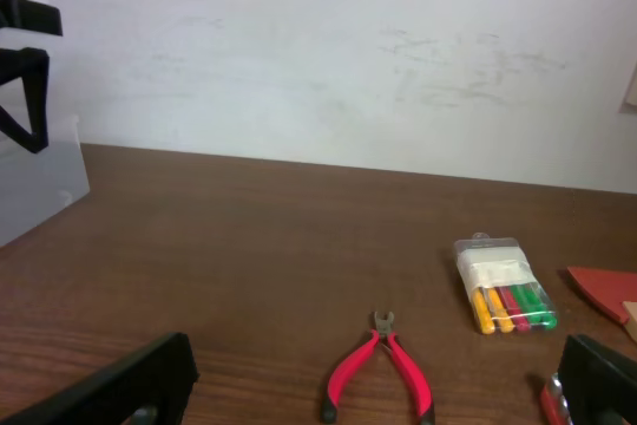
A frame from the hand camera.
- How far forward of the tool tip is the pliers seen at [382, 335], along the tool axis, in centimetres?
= 16.8
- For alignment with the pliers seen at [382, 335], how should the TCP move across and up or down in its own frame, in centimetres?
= 0.7 to the right, then 14.9 down
